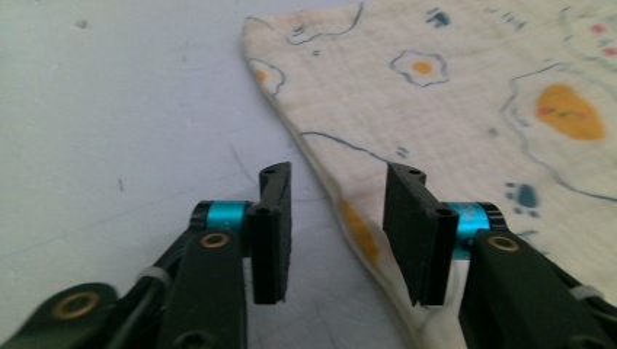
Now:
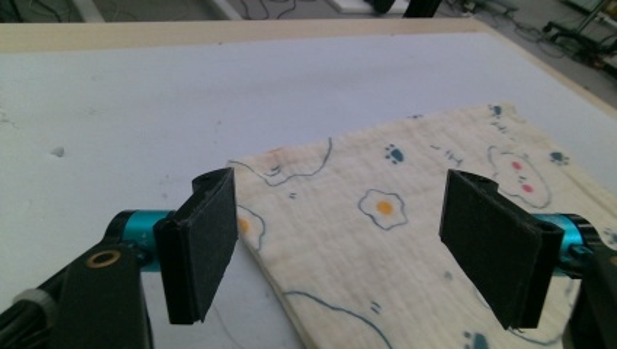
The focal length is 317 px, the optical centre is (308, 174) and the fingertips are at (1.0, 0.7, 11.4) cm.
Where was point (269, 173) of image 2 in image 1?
[291, 34]
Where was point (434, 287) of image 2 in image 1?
[474, 141]
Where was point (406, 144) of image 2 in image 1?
[454, 8]
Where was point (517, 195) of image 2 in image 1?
[593, 58]
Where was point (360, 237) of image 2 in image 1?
[390, 92]
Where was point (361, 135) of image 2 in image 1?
[399, 0]
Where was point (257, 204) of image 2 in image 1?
[277, 59]
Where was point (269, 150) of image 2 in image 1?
[292, 12]
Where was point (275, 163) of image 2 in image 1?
[298, 24]
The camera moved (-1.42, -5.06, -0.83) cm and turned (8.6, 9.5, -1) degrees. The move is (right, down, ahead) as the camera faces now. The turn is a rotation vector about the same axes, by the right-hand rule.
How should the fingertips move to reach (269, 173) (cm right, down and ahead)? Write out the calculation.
Match in image 1: (291, 34)
Lens distortion: small
Corrected for the turn = (291, 34) rotated by (-8.6, -9.5, 1) degrees = (242, 85)
Shift in y = 85 − 173 = -88 px
Pixels from centre = 85 − 174 = -89 px
Depth = (focal length × move down − pixels from centre × move ahead) ÷ shift = (317 × (-5.06) − (-89) × (-0.83)) ÷ (-88) = (-1604.02 − 73.87) ÷ (-88) = -1677.89 ÷ (-88) = 19.1 cm
Right of the camera = (x − centre x) × depth ÷ focal length = (269 − 308) × 19.1 ÷ 317 = -2.3 cm
Down from the camera = (y − centre y) × depth ÷ focal length = (173 − 174) × 19.1 ÷ 317 = -0.1 cm
From the fingertips = (right, down, depth) − fingertips = (-2.3, -0.1, 19.1) − (1.0, 0.7, 11.4) = (-3.3, -0.8, 7.7) cm
Is that point where the fingertips would close? no
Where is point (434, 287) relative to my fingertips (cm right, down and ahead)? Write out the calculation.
Match in image 1: (474, 141)
Lens distortion: small
Corrected for the turn = (474, 141) rotated by (-8.6, -9.5, 1) degrees = (411, 192)
Shift in y = 192 − 287 = -95 px
Pixels from centre = 192 − 174 = 18 px
Depth = (focal length × move down − pixels from centre × move ahead) ÷ shift = (317 × (-5.06) − 18 × (-0.83)) ÷ (-95) = (-1604.02 − (-14.94)) ÷ (-95) = -1589.08 ÷ (-95) = 16.7 cm
Right of the camera = (x − centre x) × depth ÷ focal length = (434 − 308) × 16.7 ÷ 317 = 6.6 cm
Down from the camera = (y − centre y) × depth ÷ focal length = (287 − 174) × 16.7 ÷ 317 = 6.0 cm
From the fingertips = (right, down, depth) − fingertips = (6.6, 6.0, 16.7) − (1.0, 0.7, 11.4) = (5.6, 5.3, 5.3) cm
Is that point where the fingertips would close? no
